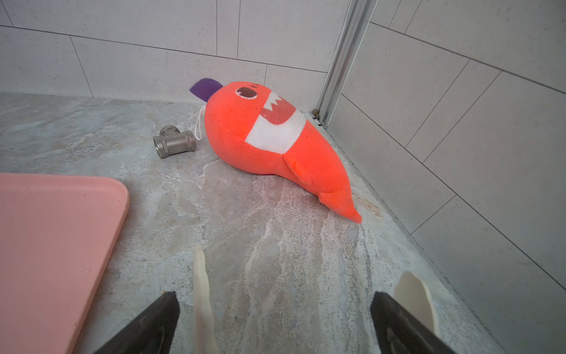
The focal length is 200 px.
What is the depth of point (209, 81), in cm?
22.9
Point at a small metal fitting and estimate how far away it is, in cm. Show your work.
Pixel: (174, 142)
Endpoints: (171, 125), (177, 153)
Apparent span = √((177 - 171)² + (153 - 125)²) = 29 px
Actual span ≈ 3.8 cm
Distance from the camera = focal length · actual span / apparent span = 200 · 3.8 / 29 = 26.2 cm
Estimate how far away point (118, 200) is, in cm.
20.1
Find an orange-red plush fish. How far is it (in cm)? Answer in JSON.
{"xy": [264, 138], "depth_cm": 20.7}
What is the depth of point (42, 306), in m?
0.14
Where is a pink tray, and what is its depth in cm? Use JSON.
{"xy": [62, 214], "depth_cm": 18.1}
